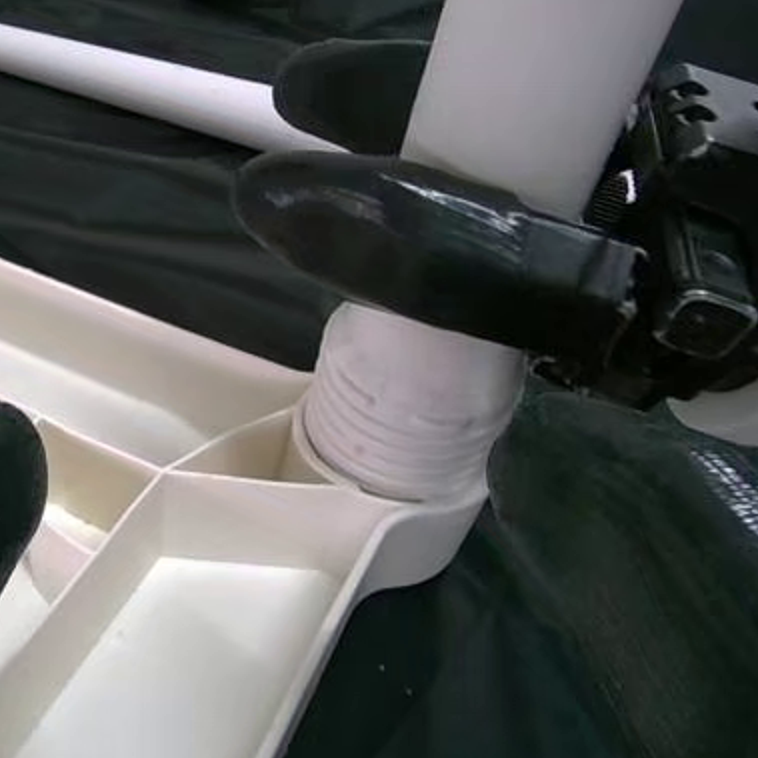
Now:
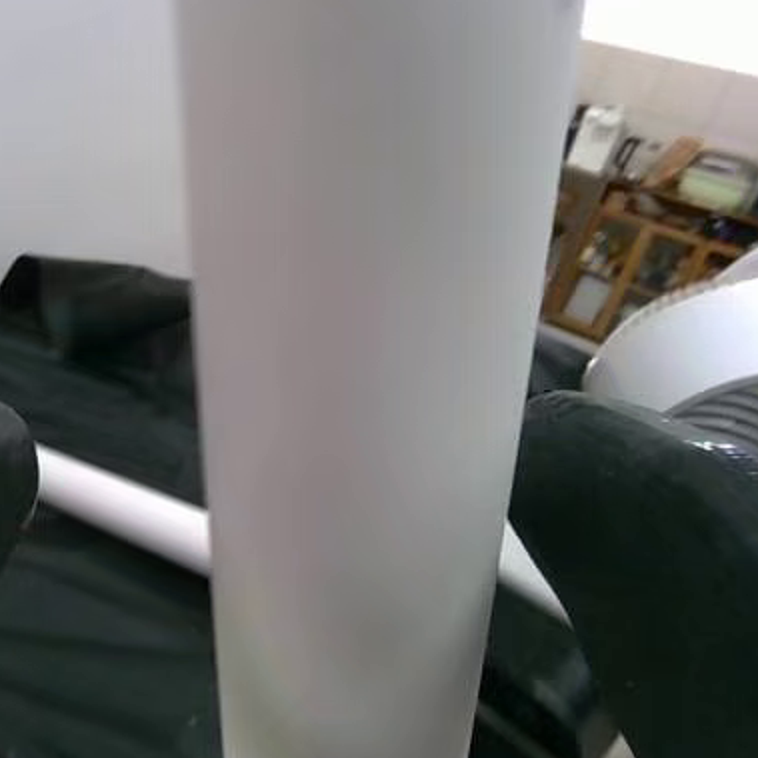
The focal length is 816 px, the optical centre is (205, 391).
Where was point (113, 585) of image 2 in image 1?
[231, 191]
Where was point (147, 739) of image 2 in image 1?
[263, 319]
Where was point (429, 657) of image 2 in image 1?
moved
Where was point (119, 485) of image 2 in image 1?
[237, 88]
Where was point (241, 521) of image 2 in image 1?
moved
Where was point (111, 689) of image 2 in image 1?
[225, 277]
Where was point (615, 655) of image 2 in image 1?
on the gripper
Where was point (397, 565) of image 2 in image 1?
moved
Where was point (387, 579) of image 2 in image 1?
moved
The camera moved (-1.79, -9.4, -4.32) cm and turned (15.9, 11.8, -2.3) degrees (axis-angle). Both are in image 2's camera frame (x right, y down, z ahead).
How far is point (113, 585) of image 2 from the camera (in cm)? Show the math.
Match in image 1: (231, 191)
Lens distortion: small
Without the rotation = (231, 191) rotated by (-15.9, -11.8, 2.3) degrees = (66, 419)
Parallax in y = 419 - 585 = -166 px
Pixels from centre = 419 - 391 = 28 px
Depth = (focal length · move down - pixels from centre · move ahead) / parallax = (816 · (-9.4) - 28 · (-4.32)) / (-166) = (-7670.4 - (-120.96)) / (-166) = -7549.44 / (-166) = 45.5 cm
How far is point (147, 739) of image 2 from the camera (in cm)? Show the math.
Match in image 1: (263, 319)
Lens distortion: small
Without the rotation = (263, 319) rotated by (-15.9, -11.8, 2.3) degrees = (91, 548)
Parallax in y = 548 - 739 = -191 px
Pixels from centre = 548 - 391 = 157 px
Depth = (focal length · move down - pixels from centre · move ahead) / parallax = (816 · (-9.4) - 157 · (-4.32)) / (-191) = (-7670.4 - (-678.24)) / (-191) = -6992.16 / (-191) = 36.6 cm
